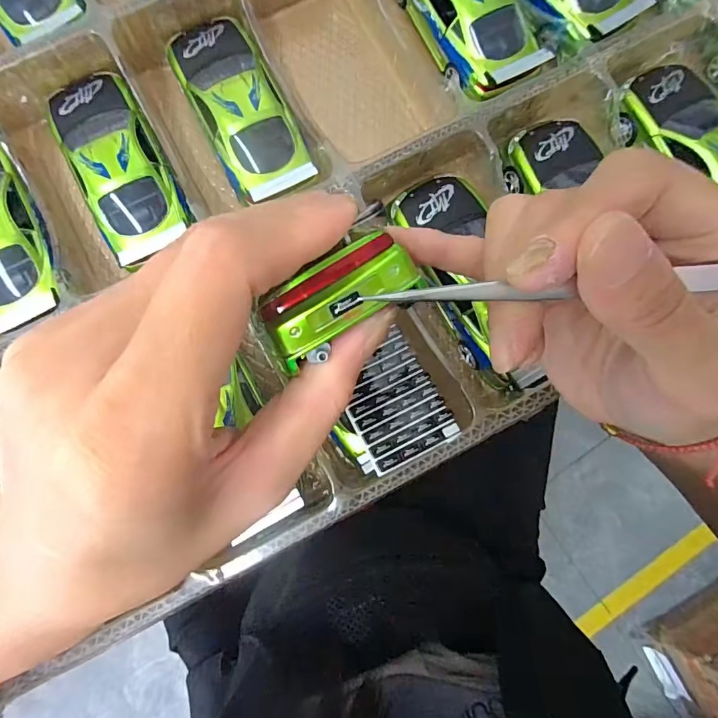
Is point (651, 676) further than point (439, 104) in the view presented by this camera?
Yes

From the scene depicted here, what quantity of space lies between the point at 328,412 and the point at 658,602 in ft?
3.849

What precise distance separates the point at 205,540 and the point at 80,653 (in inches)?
6.30

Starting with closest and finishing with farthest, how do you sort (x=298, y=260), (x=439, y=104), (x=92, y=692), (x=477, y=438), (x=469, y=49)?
(x=298, y=260), (x=477, y=438), (x=469, y=49), (x=439, y=104), (x=92, y=692)

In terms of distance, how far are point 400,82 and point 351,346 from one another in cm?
25.2

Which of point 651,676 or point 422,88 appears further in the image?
point 651,676

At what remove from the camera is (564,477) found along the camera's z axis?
41.41 inches

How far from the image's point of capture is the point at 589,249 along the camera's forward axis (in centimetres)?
11.1

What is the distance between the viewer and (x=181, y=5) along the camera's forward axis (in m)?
0.246

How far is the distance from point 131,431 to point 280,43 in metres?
0.308

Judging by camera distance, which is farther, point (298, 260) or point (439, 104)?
point (439, 104)

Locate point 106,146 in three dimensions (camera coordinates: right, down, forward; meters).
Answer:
(-0.141, -0.118, 0.231)

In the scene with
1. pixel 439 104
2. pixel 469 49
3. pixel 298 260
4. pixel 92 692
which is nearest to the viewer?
pixel 298 260

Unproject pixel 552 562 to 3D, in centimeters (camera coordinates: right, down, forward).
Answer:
(42.3, 44.5, 104.4)

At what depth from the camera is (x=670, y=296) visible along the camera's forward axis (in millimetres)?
117

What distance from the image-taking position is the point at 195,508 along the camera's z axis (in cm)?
10.2

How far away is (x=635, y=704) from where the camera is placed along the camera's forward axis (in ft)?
3.296

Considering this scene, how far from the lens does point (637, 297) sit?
0.117 m

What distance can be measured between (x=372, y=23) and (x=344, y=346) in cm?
28.4

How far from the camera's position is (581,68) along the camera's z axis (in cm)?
25.1

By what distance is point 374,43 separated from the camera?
293mm

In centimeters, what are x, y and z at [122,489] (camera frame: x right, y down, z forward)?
(-4.3, 2.3, 7.9)

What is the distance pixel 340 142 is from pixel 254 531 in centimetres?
24.2
